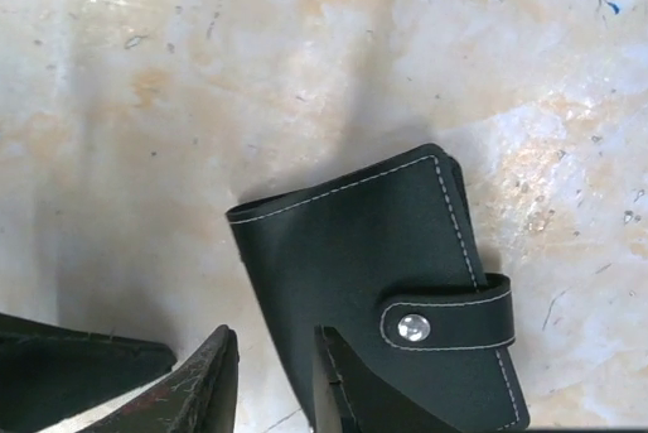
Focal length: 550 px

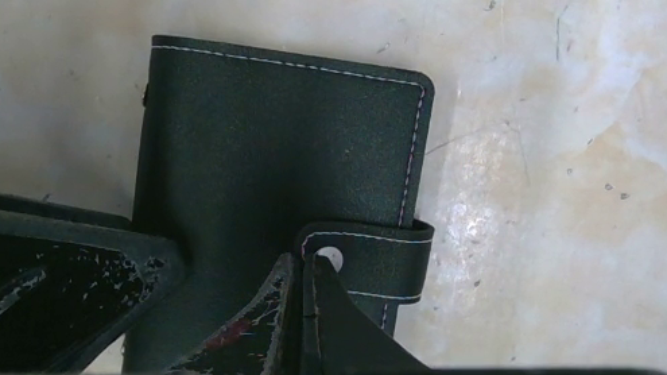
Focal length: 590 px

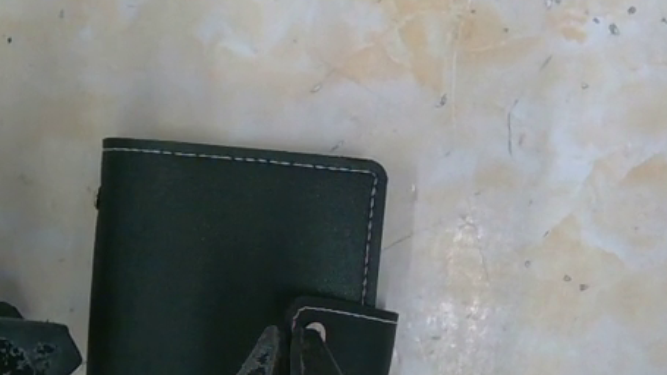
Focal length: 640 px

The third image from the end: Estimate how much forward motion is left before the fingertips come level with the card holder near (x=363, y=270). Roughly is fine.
0.03 m.
